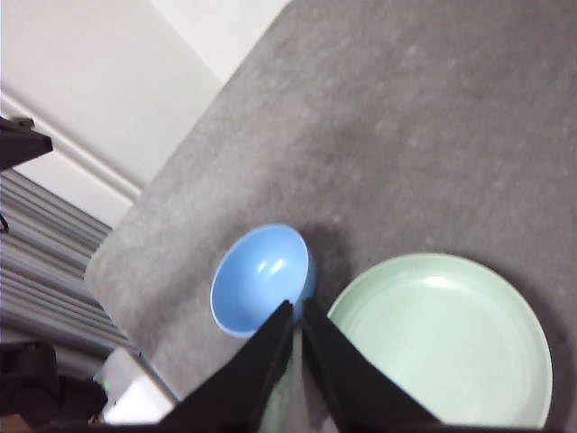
To get to the green plate at (452, 333), what vertical direction in the photo does the blue bowl at (267, 268) need to move in? Down.
Looking at the picture, are the fingertips to the right or to the left of the green plate at (452, 333)? Left.
are my fingertips left of the blue bowl at (267, 268)? Return a boolean. False
gripper goes 100 mm forward, fingertips short of the green plate at (452, 333)? Return a boolean. True
